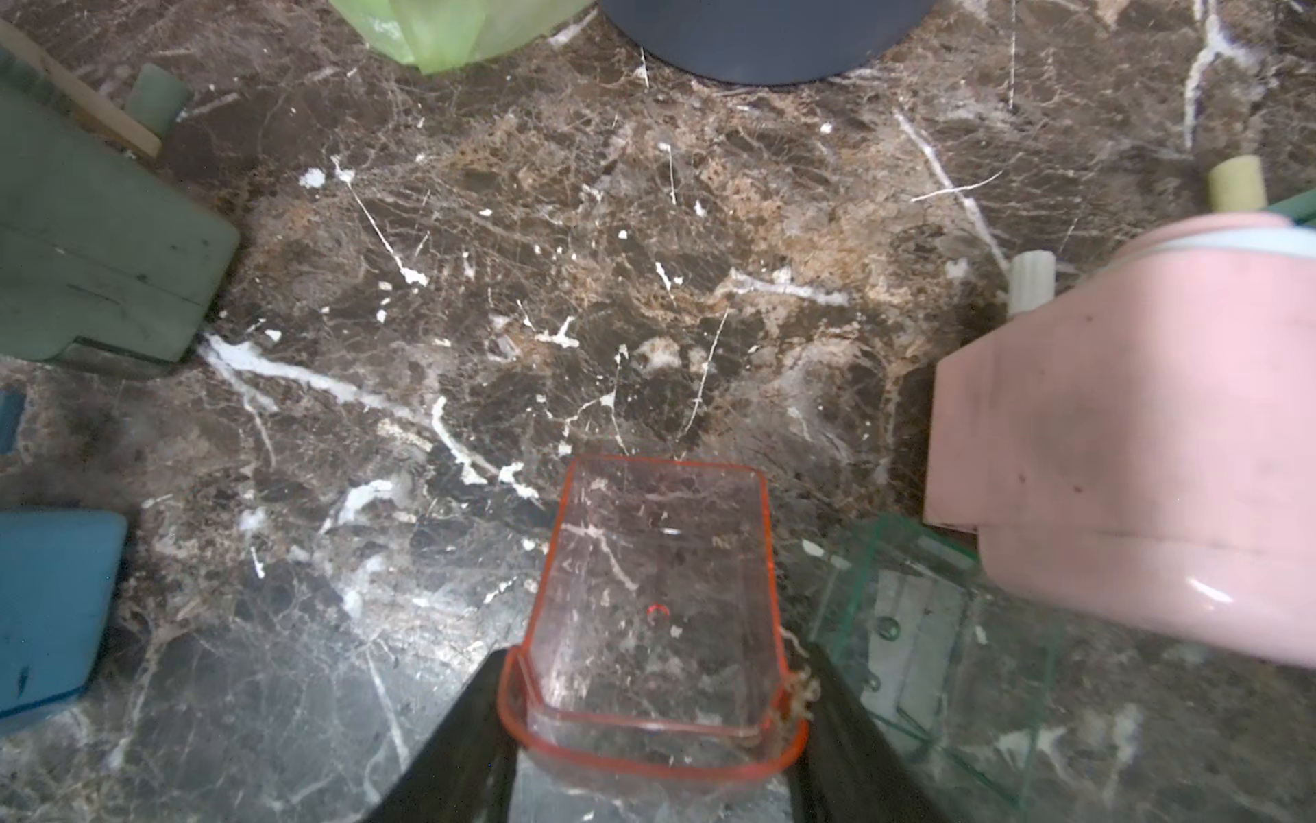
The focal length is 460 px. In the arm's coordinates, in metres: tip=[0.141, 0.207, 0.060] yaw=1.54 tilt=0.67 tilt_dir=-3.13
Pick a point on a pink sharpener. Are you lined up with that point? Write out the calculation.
Pink sharpener: pixel (1138, 463)
Spot straight below the gripper: (664, 618)
Offset right in the picture ≈ 0.082 m
Offset up in the picture ≈ 0.038 m
Picture right, in the arm's axes = (cos(yaw), sin(yaw)) = (cos(1.54), sin(1.54)) = (0.031, 1.000)
Picture up, in the arm's axes = (-sin(yaw), cos(yaw)) = (-1.000, 0.031)
Move = offset right * picture right + offset up * picture up = 0.082 * (0.031, 1.000) + 0.038 * (-1.000, 0.031) = (-0.035, 0.083) m
New position = tip + move = (0.141, 0.207) + (-0.035, 0.083) = (0.106, 0.290) m
Length of the move = sqrt((-0.035)^2 + 0.083^2) = 0.090 m
Lined up (within 0.02 m)? 0.090 >= 0.02, so no
